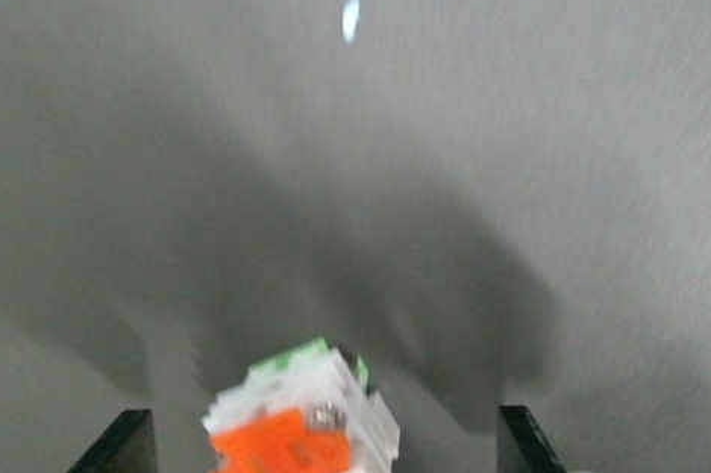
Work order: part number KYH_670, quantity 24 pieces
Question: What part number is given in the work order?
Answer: The part number is KYH_670.

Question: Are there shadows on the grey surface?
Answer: Yes, there are.

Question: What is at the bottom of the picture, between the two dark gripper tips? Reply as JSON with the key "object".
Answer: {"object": "a blurry bundle with white, orange and green parts"}

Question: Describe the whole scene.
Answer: The view shows a plain grey surface with soft, dark shadows across it. At the bottom, a blurry white, orange and green item sits between two dark gripper tips. A small pale spot is visible near the top edge.

